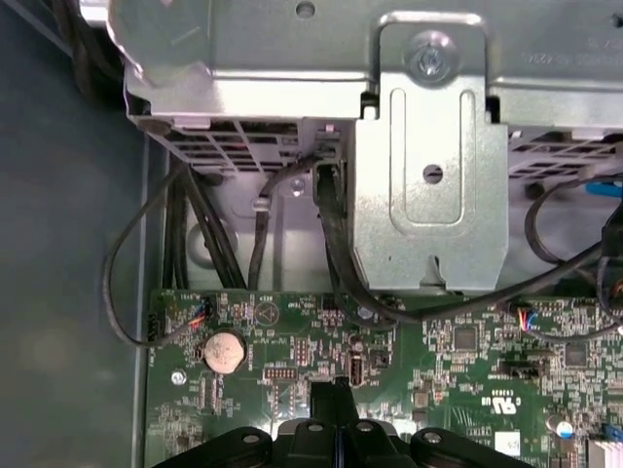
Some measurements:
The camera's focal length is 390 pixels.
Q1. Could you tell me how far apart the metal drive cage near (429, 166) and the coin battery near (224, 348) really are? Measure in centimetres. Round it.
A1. 13 centimetres.

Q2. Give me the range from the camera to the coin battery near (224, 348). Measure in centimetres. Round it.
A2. 19 centimetres.

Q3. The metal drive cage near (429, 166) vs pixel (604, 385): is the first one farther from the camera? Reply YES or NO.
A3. NO.

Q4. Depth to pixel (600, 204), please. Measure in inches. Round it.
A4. 9 inches.

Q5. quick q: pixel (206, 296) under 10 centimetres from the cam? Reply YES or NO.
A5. NO.

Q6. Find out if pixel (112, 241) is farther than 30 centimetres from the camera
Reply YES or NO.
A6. NO.

